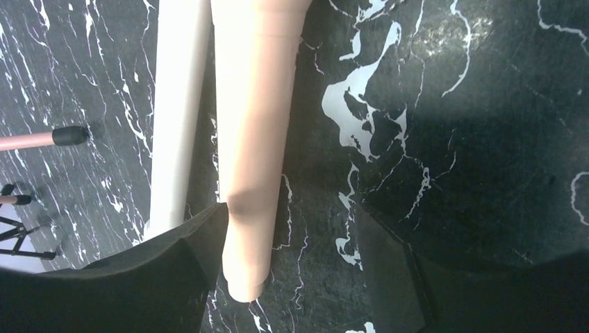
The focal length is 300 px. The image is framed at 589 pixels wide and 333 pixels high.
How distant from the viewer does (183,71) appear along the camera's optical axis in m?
0.157

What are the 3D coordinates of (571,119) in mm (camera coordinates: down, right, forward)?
(-16, 89, 95)

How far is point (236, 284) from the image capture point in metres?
0.193

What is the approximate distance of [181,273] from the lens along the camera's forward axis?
88 mm

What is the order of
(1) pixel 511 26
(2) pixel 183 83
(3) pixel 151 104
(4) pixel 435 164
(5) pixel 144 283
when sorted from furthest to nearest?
(3) pixel 151 104 > (2) pixel 183 83 > (4) pixel 435 164 > (1) pixel 511 26 > (5) pixel 144 283

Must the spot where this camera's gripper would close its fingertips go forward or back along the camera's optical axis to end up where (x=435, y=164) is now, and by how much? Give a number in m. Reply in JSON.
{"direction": "back", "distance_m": 0.025}

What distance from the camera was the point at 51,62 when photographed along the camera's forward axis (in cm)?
30.0

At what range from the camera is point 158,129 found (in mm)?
183

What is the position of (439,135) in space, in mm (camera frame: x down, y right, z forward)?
(-14, 57, 119)

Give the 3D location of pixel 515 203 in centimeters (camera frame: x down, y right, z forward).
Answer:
(1.3, 8.4, 11.3)

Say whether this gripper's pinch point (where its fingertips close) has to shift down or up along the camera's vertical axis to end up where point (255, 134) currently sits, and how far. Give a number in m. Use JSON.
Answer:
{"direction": "up", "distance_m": 0.035}

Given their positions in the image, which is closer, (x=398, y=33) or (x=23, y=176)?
(x=398, y=33)

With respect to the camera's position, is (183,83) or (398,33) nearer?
(398,33)

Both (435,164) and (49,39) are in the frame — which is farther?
(49,39)

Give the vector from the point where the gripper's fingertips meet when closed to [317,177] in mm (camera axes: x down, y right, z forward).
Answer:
(-15, 14, 12)

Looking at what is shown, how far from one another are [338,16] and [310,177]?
0.261 feet

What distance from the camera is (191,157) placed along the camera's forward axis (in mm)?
204

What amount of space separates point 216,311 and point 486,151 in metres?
0.269

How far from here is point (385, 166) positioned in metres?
0.137

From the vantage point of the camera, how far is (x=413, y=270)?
7.7 centimetres

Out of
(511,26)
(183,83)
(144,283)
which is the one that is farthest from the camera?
(183,83)

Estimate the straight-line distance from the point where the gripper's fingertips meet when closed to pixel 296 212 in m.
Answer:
0.031

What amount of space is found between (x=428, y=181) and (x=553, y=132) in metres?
0.045

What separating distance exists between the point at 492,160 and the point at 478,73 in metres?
0.033

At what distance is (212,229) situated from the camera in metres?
0.122

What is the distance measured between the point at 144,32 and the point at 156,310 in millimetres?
192

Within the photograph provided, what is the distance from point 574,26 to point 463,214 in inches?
2.85
